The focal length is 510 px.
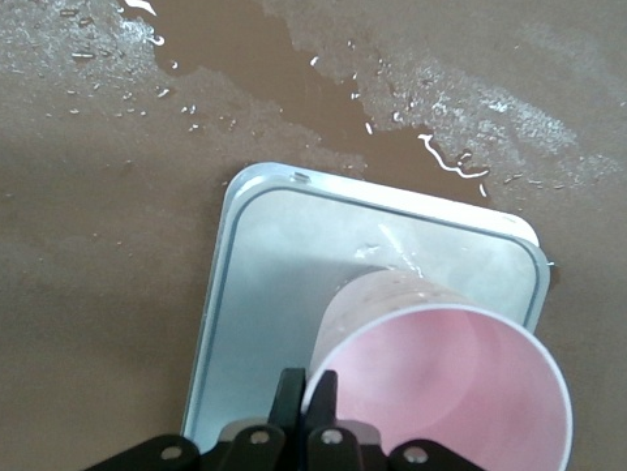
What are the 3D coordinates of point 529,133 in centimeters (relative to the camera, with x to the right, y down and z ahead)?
(10.6, -5.0, 24.1)

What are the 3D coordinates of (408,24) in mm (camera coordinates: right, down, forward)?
(44, -97, 228)

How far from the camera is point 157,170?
0.237 metres

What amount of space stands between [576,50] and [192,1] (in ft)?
0.594

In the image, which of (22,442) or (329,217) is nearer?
(329,217)

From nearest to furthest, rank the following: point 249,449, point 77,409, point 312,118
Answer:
point 249,449 → point 312,118 → point 77,409

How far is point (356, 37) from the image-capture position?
229 millimetres

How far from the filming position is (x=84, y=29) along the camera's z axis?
0.224 metres

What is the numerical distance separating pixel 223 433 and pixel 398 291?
0.238 feet

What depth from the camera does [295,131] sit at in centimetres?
23.5

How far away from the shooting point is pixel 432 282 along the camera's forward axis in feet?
0.657

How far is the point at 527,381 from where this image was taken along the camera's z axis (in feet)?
0.534

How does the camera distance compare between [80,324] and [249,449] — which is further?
[80,324]

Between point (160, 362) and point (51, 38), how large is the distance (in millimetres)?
157

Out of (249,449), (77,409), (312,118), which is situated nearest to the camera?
(249,449)

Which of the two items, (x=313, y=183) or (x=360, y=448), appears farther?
(x=313, y=183)

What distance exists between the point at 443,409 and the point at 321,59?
160mm

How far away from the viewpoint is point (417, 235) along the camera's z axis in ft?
0.678

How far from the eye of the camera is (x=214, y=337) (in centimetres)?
21.2

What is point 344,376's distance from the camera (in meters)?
0.215

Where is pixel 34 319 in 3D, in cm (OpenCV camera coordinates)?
(-13.3, 4.0, 24.8)

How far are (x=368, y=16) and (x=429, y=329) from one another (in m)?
0.142

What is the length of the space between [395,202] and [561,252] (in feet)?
0.352
